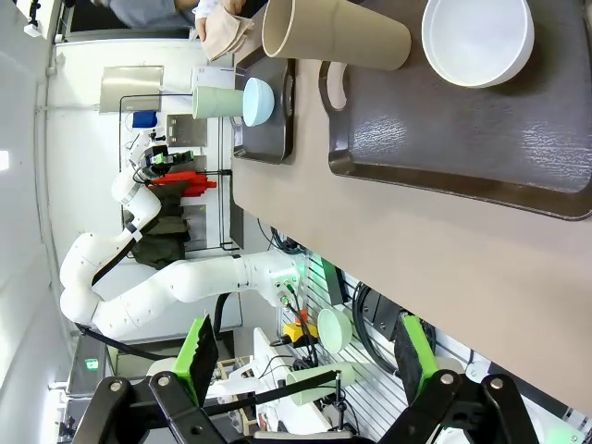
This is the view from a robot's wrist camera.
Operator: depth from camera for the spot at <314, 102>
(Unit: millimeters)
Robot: 578 millimeters
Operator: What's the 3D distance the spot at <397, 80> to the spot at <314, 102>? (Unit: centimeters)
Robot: 22.2 centimeters
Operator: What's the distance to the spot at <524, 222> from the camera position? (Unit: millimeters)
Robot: 256 millimeters
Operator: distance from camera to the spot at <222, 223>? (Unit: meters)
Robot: 4.517 meters
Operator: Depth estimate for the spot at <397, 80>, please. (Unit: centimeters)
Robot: 38.1 centimeters
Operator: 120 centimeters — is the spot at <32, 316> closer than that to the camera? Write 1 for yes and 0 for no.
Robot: 0
